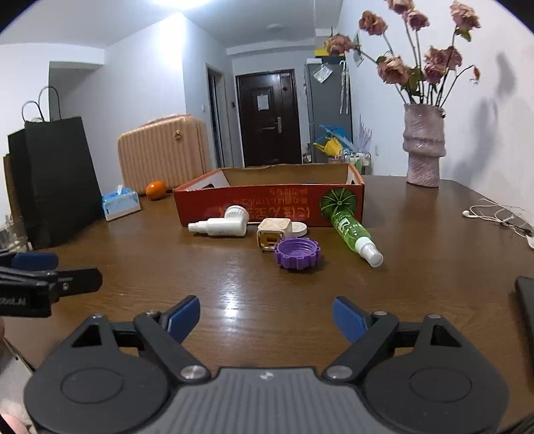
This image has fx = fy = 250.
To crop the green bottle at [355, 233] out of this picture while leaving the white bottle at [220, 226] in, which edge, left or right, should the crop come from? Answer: Right.
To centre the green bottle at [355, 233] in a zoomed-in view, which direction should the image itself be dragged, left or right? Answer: Left.
